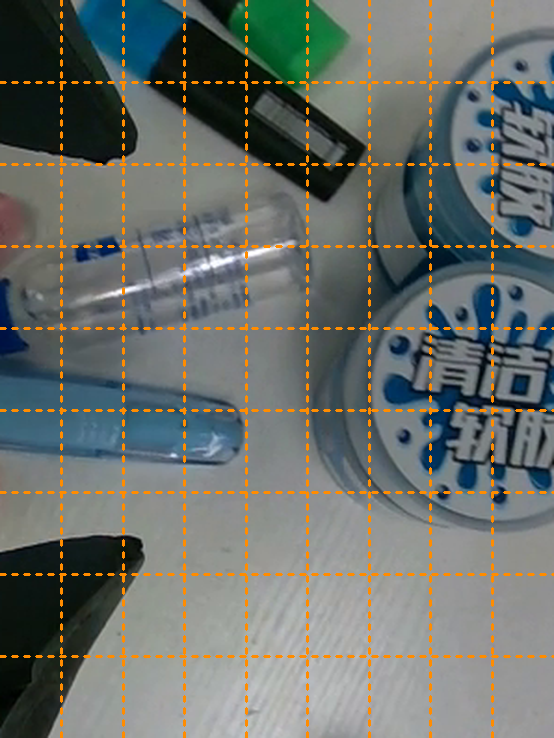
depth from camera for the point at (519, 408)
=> about 0.179 metres
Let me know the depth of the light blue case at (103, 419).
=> about 0.221 metres
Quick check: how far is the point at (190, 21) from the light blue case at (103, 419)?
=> about 0.135 metres
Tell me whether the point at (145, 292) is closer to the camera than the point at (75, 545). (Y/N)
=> N
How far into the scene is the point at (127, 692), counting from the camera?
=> about 0.224 metres
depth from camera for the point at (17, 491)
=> about 0.228 metres
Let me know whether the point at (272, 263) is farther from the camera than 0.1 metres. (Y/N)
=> Y
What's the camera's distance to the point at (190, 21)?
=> about 0.243 metres
